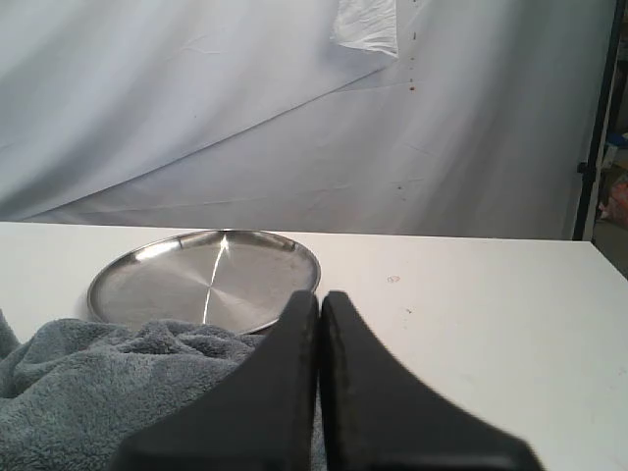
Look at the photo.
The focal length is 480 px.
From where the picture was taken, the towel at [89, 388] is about 294 mm away.
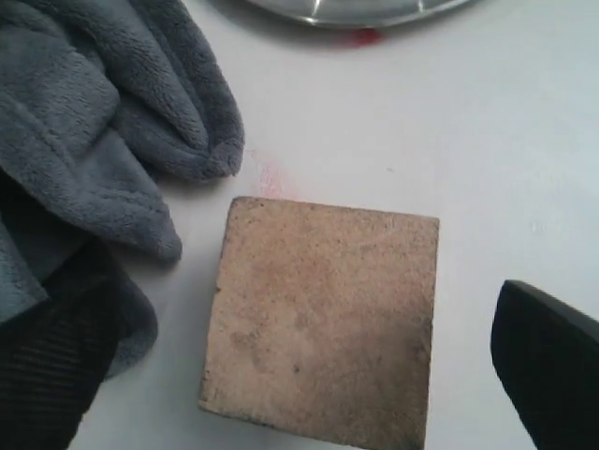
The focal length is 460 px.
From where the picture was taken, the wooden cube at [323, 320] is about 154 mm away.
